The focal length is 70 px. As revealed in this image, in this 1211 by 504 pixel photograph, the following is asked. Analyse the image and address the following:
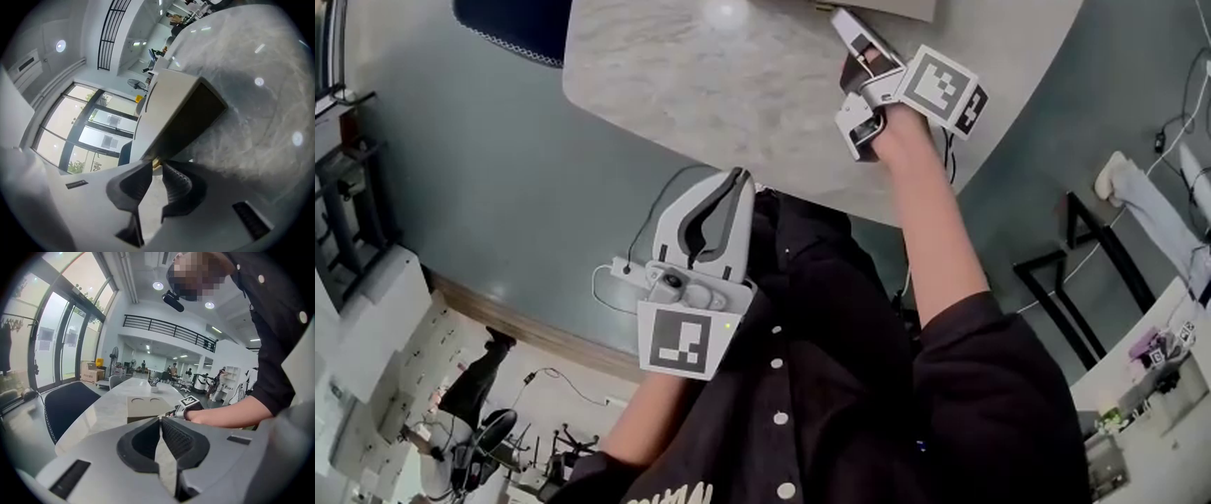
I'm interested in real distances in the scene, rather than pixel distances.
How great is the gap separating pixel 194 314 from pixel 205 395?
4.947 m

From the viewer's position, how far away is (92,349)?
2268 mm

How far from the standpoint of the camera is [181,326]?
11.804 feet

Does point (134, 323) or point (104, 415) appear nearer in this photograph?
point (104, 415)

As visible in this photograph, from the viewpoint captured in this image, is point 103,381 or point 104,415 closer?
point 104,415

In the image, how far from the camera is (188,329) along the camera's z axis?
3699 millimetres

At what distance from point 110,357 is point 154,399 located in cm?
289.9

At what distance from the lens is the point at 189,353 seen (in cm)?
480.4

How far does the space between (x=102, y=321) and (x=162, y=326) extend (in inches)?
117.23

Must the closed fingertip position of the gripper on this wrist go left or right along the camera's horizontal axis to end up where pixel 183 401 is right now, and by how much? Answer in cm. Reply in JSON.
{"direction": "right", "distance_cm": 9.3}

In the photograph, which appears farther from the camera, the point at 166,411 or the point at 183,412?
the point at 166,411

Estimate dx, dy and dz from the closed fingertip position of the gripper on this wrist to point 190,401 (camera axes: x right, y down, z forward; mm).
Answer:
(114, 32, 154)

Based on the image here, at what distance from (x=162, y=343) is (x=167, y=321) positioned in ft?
4.356

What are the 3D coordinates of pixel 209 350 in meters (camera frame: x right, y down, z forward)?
(3.150, -1.800, 3.924)

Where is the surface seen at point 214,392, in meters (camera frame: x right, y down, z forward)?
(2.563, 0.591, 2.865)

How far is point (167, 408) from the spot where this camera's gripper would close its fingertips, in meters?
0.305

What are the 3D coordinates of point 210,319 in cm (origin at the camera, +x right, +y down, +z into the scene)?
(352.2, -405.9, 357.3)

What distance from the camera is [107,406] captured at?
35.0 cm

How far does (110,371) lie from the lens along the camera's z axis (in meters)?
2.676

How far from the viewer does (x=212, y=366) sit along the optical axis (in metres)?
4.083

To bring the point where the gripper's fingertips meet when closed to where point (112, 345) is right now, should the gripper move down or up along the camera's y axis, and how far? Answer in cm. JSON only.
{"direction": "up", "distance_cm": 176.8}

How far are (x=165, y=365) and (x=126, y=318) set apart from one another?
180.43 inches

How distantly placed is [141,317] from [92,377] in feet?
12.818

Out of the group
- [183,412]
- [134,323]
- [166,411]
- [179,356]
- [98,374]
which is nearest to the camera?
[183,412]

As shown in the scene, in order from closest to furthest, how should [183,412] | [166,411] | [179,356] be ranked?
[183,412] → [166,411] → [179,356]

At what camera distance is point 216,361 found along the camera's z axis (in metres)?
3.790

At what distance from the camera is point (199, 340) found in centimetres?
384.3
